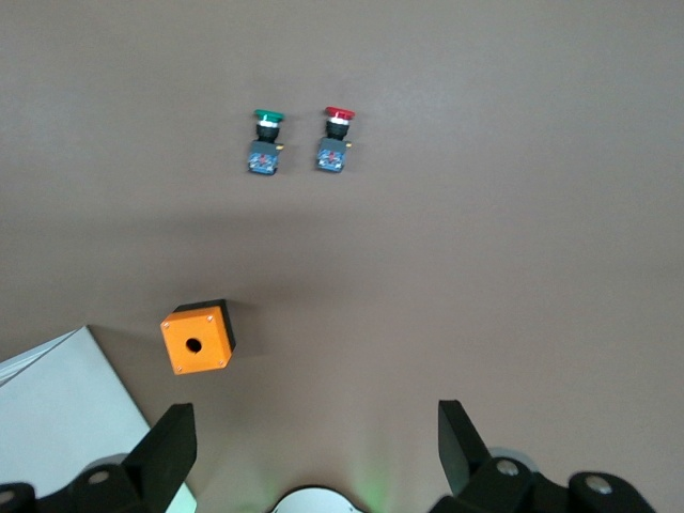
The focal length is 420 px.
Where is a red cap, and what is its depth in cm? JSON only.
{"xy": [338, 112], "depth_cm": 51.7}
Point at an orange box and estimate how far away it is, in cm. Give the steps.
Pixel: (198, 331)
Endpoints: (165, 345), (231, 330)
Size in the image = √((231 − 165)² + (345 − 330)²) = 68 px
Physical size ≈ 8.8 cm
Depth = focal length × physical size ÷ size in the image = 420 × 8.8 ÷ 68 = 54.4 cm
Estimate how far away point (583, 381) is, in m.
0.65
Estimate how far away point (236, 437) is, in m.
0.66
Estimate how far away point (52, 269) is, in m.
0.59
